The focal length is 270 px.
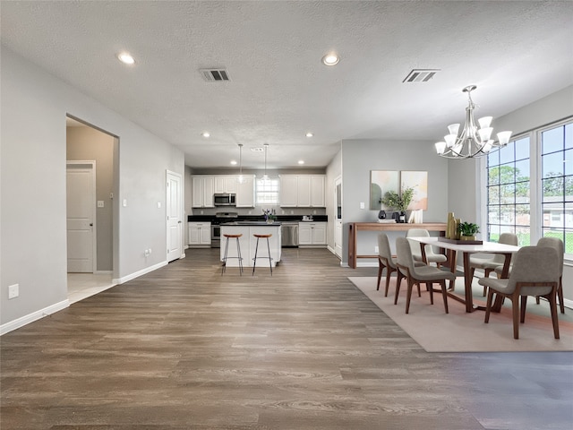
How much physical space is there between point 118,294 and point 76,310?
2.11ft

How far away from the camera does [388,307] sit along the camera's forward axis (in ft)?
10.4

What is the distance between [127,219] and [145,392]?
3527mm

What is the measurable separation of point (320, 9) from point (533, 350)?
3218mm

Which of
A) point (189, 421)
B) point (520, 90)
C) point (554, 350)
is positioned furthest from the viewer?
point (520, 90)

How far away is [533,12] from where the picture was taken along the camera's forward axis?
210 cm

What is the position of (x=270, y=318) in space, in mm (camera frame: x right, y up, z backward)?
(-167, -1104, -2840)

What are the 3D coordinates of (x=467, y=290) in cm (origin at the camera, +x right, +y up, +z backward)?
(207, -86, -303)

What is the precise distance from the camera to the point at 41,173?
2881 mm

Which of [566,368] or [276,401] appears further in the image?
[566,368]

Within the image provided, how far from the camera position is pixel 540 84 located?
3264 mm

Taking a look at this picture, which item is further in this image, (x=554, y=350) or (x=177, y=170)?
(x=177, y=170)

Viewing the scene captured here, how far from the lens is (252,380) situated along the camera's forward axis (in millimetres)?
1770

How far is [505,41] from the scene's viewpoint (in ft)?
7.97

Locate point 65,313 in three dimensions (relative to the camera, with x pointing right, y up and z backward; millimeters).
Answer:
(-2483, -1103, -2992)

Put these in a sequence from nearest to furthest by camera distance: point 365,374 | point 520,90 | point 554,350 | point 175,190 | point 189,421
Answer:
point 189,421 → point 365,374 → point 554,350 → point 520,90 → point 175,190

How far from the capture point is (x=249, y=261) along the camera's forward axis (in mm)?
5684

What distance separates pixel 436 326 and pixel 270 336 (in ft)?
5.44

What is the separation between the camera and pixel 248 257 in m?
5.69

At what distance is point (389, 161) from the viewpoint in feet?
19.1

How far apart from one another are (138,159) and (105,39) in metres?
2.72

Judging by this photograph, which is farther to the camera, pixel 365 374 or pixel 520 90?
pixel 520 90

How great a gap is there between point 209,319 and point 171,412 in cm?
134
